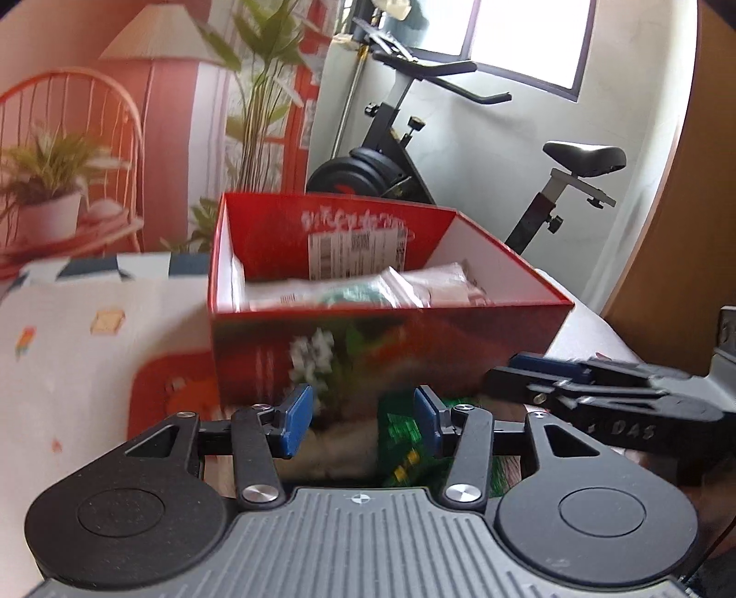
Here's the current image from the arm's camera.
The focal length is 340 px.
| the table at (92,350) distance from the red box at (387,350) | 30.2 cm. |
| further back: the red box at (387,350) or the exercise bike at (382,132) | The exercise bike. |
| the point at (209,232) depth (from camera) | 79.6 cm. |
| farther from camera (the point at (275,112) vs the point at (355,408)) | The point at (275,112). |
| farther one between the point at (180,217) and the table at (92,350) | The point at (180,217). |
